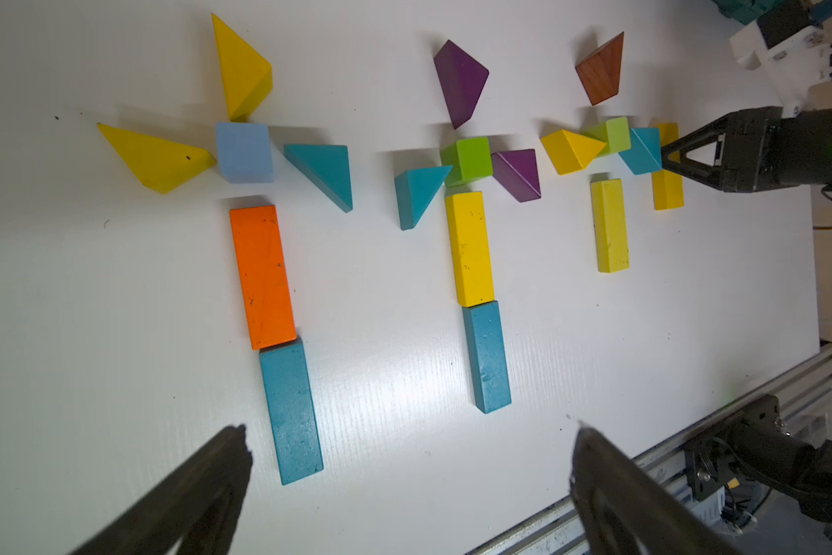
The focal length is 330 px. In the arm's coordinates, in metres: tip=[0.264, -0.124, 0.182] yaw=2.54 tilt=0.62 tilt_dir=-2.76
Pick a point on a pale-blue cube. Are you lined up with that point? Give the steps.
Pale-blue cube: pixel (244, 152)
Going straight down, the gripper lands at: (328, 334)
Error right in the image ≈ -0.056 m
Error up in the image ≈ 0.114 m
Image right, in the arm's axes = (cos(yaw), sin(yaw)) = (cos(2.54), sin(2.54)) = (-0.824, 0.566)
Image up, in the arm's axes = (-sin(yaw), cos(yaw)) = (-0.566, -0.824)
Move = error right · image right + error up · image up = -0.056 · (-0.824, 0.566) + 0.114 · (-0.566, -0.824) = (-0.018, -0.126) m
New position = tip + move = (0.264, -0.124) + (-0.018, -0.126) = (0.246, -0.250) m
Length of the move = √((-0.018)² + (-0.126)²) = 0.127 m
Lined up (within 0.02 m)? 0.127 ≥ 0.02, so no
